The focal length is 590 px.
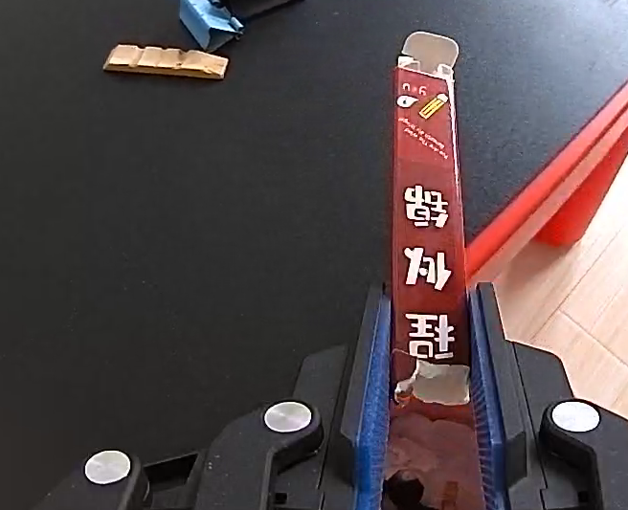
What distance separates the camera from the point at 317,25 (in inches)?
10.27

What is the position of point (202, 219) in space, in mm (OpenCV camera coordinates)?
(-42, -12, 218)

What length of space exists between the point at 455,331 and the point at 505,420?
3.5 cm

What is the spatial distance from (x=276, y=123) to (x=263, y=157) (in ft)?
0.056

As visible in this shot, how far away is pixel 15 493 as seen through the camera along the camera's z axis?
0.174 m

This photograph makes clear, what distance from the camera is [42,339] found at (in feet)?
0.651

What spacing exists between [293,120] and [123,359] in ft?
0.379

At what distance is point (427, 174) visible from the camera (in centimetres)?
12.6

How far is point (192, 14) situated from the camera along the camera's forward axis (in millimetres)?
252

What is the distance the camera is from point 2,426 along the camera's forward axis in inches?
7.25

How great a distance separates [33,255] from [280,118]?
0.115 meters

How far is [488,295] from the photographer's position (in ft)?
0.358

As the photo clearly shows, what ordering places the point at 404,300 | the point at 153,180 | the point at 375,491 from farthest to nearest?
the point at 153,180, the point at 404,300, the point at 375,491

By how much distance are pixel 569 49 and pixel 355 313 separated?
0.168 m

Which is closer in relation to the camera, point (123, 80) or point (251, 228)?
point (251, 228)

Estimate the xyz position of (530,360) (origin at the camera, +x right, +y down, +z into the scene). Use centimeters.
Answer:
(3.5, 1.8, 9.2)

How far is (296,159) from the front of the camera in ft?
0.749

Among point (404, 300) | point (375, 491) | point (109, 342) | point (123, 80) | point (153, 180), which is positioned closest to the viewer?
point (375, 491)

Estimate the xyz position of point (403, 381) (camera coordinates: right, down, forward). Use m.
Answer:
(0.017, 0.025, 0.112)

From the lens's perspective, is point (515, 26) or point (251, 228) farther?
point (515, 26)

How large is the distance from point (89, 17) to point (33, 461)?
0.681 feet

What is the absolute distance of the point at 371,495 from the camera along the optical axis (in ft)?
0.251
